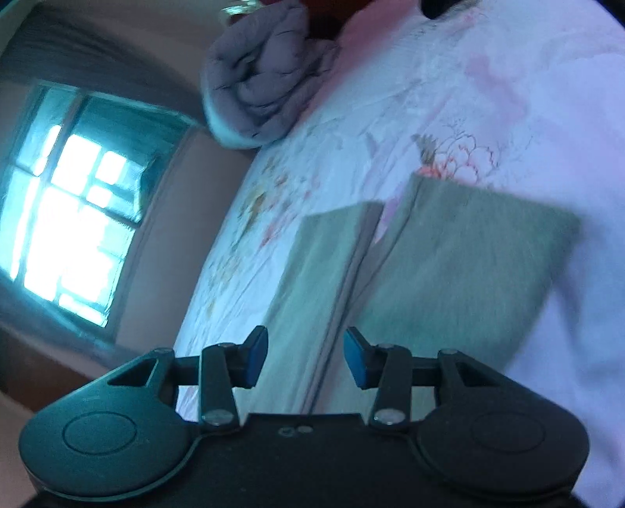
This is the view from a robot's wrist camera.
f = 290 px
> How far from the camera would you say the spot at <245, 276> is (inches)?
Somewhere near 21.2 inches.
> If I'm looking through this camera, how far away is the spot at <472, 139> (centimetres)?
It's 17.0 centimetres away.
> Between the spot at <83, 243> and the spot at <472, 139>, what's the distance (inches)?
It's about 85.9 inches.
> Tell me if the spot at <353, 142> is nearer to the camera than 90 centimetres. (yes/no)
Yes.
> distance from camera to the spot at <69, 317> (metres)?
Somewhere near 1.528 metres.
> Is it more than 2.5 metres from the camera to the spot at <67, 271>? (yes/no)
No.
